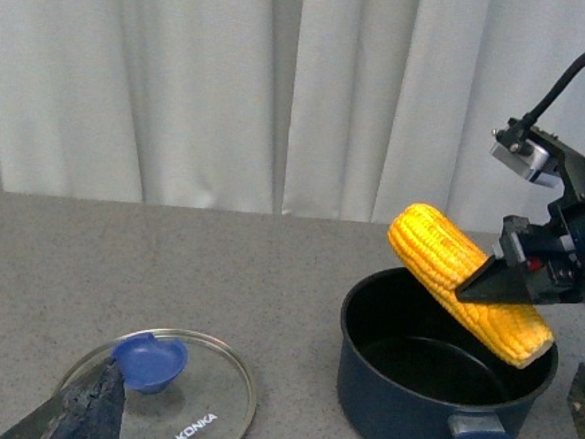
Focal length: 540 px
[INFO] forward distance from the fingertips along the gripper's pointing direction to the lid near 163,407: 0.255 metres.
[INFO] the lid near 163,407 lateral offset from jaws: 0.119 metres left.
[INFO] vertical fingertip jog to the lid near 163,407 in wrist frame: 0.248 metres down.
